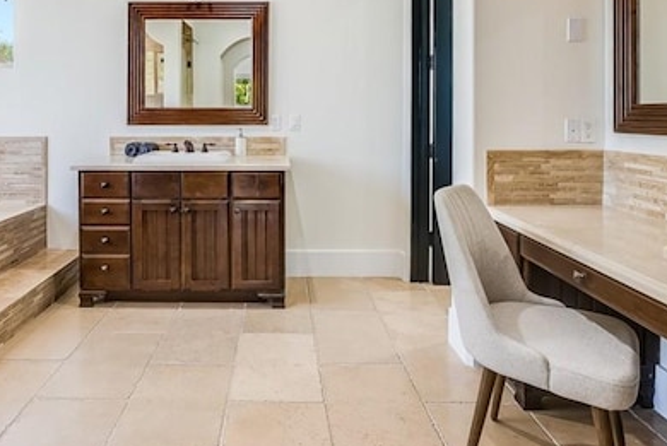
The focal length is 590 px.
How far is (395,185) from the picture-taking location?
4.42 meters

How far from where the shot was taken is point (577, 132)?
2.82m

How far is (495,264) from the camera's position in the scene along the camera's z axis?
2263 millimetres

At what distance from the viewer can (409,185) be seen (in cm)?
424

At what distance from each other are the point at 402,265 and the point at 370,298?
0.57 m

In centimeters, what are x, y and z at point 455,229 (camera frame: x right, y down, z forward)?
(39, 2, 197)

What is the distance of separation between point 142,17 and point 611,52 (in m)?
3.01

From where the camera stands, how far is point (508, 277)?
89.7 inches

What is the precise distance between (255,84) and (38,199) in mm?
1813

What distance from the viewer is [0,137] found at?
13.6ft

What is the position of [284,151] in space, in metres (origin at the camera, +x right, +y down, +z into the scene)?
(-0.36, -0.53, 4.29)

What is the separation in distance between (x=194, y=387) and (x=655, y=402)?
6.22 ft

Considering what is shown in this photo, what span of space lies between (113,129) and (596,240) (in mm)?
3315

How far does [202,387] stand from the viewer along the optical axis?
8.60ft

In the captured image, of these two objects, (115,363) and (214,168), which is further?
(214,168)

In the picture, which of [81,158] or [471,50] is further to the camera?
[81,158]

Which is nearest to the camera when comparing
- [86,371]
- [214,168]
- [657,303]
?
[657,303]

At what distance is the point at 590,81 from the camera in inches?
111

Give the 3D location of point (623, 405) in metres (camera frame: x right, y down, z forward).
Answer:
(0.76, 0.48, 1.69)

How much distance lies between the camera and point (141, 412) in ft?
7.76

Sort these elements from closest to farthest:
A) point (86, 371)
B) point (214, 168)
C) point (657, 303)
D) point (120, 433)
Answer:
point (657, 303) → point (120, 433) → point (86, 371) → point (214, 168)

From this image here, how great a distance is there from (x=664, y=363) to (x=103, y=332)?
105 inches

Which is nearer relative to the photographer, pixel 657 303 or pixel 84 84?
pixel 657 303
